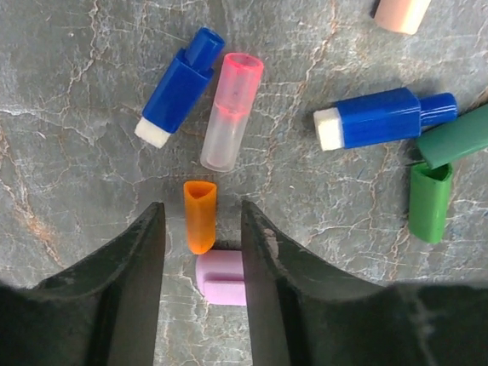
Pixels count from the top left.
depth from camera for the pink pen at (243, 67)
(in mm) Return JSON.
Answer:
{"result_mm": 108}
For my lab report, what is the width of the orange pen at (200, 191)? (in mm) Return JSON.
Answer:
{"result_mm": 11}
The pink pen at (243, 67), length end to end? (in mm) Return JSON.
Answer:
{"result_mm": 40}
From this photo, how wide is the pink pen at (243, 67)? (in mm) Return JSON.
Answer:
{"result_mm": 11}
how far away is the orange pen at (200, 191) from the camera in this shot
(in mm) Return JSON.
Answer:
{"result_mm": 145}
